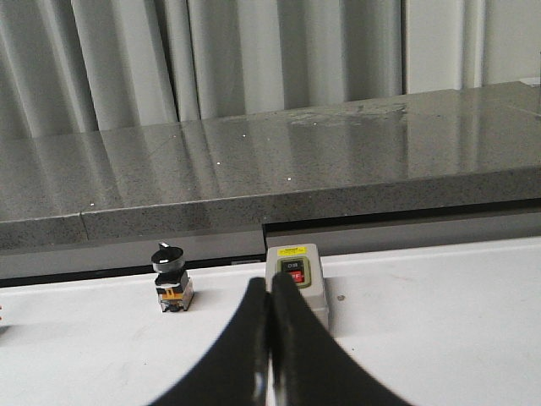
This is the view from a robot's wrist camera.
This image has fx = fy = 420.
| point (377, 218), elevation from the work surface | 0.042 m |
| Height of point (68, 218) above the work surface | 0.092 m |
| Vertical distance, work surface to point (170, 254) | 0.064 m |
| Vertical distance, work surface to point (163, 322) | 0.000 m |
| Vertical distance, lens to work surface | 0.277 m |
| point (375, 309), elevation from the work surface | 0.000 m |
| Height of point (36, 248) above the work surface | 0.054 m |
